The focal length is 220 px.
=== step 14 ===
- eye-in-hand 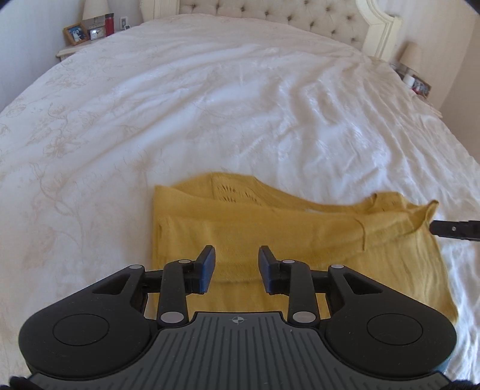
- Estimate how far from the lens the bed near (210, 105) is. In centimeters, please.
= 36.8
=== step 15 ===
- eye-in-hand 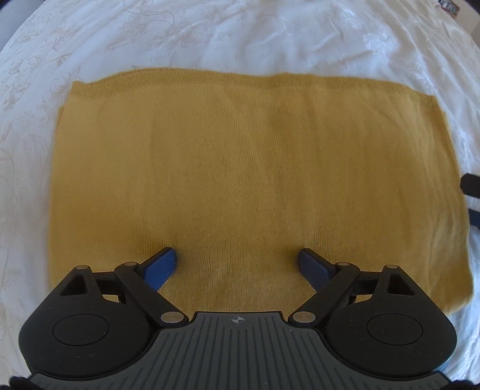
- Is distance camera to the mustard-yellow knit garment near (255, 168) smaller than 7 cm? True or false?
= false
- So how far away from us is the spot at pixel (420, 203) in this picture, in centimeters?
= 14.4
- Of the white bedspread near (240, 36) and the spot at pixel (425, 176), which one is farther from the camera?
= white bedspread near (240, 36)
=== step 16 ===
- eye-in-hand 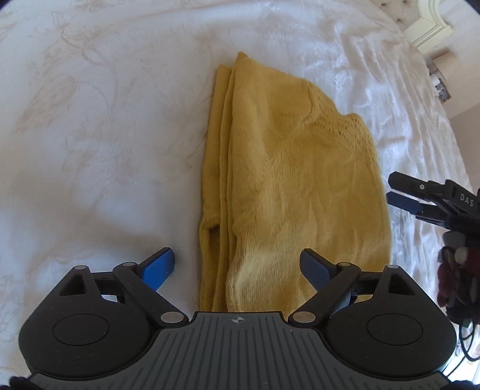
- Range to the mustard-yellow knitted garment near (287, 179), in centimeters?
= 16.3
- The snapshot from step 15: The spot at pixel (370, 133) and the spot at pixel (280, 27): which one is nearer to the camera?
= spot at pixel (370, 133)
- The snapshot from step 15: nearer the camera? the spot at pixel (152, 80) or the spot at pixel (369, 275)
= spot at pixel (369, 275)
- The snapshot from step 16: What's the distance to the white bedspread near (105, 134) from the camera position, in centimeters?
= 12.9
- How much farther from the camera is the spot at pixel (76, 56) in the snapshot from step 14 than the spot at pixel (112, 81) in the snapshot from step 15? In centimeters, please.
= 27.5
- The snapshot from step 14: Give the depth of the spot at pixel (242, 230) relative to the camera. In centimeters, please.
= 22.9
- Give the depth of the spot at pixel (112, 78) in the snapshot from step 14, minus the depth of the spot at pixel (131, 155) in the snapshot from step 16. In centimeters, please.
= 26.1
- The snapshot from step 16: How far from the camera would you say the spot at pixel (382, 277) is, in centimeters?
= 7.6
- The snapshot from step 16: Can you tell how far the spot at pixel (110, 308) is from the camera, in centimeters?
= 5.8
